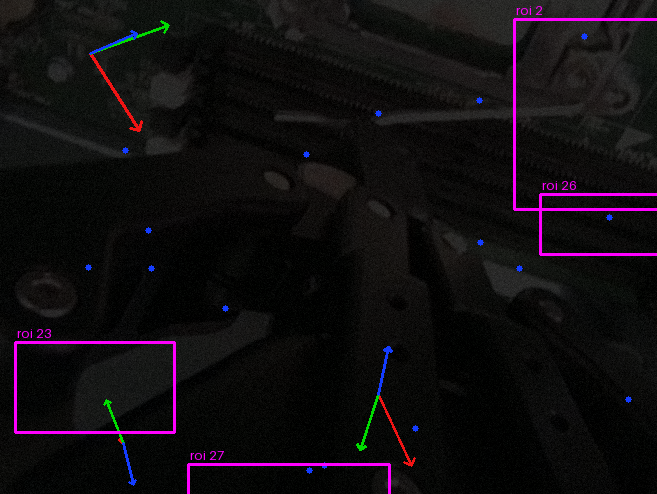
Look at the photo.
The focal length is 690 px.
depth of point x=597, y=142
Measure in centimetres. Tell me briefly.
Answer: That's 17.6 centimeters.
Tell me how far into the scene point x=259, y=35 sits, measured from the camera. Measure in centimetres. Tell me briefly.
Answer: Maybe 17.7 centimeters.
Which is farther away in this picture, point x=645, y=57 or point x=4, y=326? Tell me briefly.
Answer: Point x=645, y=57 is further away.
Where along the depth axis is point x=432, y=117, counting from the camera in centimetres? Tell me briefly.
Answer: Approximately 17.7 centimeters.
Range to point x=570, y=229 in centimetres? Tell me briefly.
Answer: Approximately 19.3 centimeters.
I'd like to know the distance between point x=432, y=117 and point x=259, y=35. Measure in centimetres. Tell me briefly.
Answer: It comes to 5.0 centimeters.
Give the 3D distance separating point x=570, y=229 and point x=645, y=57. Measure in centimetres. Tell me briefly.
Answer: I get 5.3 centimeters.
